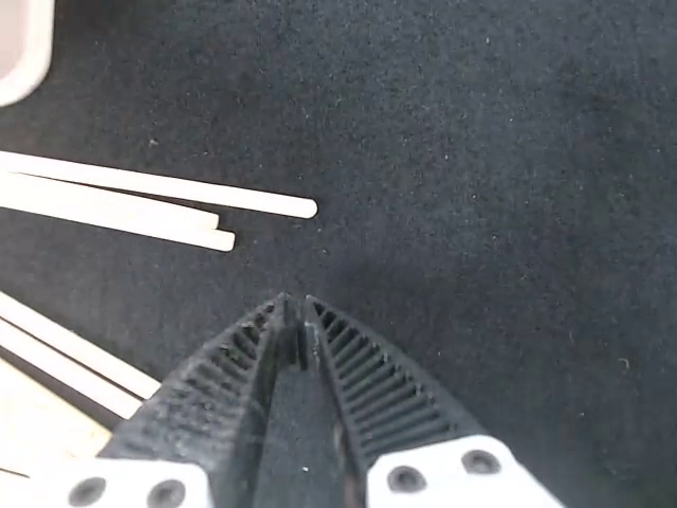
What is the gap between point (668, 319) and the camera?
0.473 ft

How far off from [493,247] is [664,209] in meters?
0.054

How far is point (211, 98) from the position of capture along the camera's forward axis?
0.515 ft

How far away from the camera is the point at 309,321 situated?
122 mm

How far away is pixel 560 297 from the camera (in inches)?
5.73

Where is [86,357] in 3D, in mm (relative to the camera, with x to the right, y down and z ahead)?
(-74, 33, 144)

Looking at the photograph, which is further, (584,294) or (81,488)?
(584,294)

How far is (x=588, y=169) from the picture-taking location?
0.151 meters

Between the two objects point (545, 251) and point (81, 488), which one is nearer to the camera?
point (81, 488)

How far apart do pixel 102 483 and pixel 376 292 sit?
0.298 ft

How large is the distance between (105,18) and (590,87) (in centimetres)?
16.1

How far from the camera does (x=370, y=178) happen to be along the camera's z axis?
15.2 centimetres

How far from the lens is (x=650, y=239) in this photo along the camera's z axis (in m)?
0.147

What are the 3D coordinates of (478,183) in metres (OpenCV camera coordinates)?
(0.046, -0.020, 0.151)

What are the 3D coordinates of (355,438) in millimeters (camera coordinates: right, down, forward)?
(4, 34, 86)

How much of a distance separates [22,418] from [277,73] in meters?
0.131

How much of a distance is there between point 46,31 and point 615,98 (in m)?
0.185

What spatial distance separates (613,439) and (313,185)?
0.381 ft

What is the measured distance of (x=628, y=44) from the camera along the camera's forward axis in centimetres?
15.6

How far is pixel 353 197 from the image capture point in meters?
0.151

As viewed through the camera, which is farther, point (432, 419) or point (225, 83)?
point (225, 83)
